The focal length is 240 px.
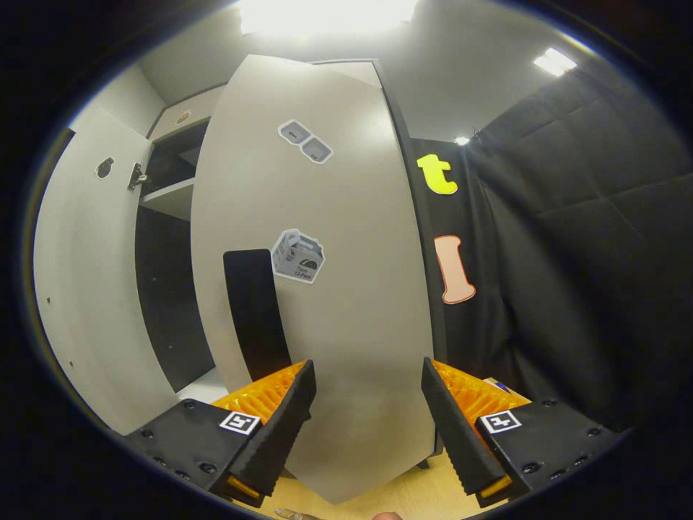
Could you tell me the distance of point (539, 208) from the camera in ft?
2.10

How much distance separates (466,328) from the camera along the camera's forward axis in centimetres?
81.8

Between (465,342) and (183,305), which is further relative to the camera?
(465,342)

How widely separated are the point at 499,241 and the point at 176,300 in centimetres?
125.6

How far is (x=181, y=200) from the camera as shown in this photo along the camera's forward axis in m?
0.38

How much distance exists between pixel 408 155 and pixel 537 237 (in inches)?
30.67

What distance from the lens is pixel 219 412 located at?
0.218 feet

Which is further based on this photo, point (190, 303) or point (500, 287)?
point (500, 287)

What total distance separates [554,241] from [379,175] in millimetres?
800

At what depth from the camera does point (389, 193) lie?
280 mm

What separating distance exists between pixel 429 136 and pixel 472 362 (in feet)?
4.46

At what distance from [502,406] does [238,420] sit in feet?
0.39

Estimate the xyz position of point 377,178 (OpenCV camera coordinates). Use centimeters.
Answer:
(3.8, -12.0, 27.9)

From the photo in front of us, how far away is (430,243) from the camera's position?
0.926 feet

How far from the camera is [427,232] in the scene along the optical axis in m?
0.28

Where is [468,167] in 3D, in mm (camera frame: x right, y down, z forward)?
(635, -566, 1004)

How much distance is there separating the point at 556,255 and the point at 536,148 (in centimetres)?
49.7

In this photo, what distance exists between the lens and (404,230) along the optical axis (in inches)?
10.99

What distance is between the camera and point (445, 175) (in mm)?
977

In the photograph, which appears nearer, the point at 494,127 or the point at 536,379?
the point at 536,379

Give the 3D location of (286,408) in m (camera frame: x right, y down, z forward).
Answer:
(-0.032, 0.082, 0.088)

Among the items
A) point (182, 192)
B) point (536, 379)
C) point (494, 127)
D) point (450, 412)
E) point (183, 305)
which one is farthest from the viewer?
point (494, 127)

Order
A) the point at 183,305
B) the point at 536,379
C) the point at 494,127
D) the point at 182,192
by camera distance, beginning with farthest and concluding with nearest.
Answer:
the point at 494,127, the point at 536,379, the point at 183,305, the point at 182,192
